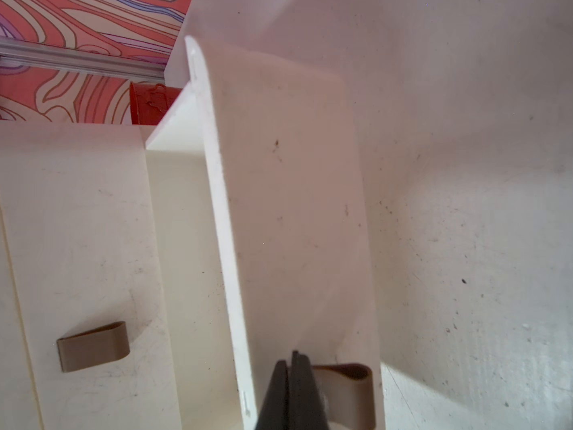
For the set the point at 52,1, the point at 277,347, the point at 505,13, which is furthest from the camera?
the point at 52,1

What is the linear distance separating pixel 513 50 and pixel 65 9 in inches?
28.59

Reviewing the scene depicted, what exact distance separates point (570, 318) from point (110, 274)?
0.279 metres

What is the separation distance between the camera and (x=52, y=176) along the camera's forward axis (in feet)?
0.611

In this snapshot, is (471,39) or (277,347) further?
(471,39)

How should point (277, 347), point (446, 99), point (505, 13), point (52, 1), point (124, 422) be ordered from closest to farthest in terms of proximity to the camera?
1. point (277, 347)
2. point (505, 13)
3. point (446, 99)
4. point (124, 422)
5. point (52, 1)

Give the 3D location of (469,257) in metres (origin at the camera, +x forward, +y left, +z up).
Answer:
(0.165, -0.113, -0.024)

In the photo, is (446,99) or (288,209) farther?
(446,99)

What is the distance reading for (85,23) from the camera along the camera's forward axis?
0.569 meters

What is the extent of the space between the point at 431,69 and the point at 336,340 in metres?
0.164

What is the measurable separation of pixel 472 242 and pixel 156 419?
0.841 ft

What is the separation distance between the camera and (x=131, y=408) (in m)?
0.203

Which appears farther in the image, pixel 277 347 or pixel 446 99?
pixel 446 99

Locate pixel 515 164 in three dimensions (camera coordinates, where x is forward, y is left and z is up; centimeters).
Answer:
(14.2, -12.1, 2.5)

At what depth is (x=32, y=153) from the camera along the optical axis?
18.3cm

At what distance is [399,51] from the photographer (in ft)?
0.618

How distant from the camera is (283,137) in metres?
0.109

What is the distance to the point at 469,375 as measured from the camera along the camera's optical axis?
0.563 ft

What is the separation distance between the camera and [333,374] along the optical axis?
99mm

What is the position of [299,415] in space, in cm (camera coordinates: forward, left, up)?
(6.9, -0.3, -4.8)

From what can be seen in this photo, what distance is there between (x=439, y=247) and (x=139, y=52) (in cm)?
78.3

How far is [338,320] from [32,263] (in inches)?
7.83

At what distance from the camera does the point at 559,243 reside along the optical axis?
0.430 ft
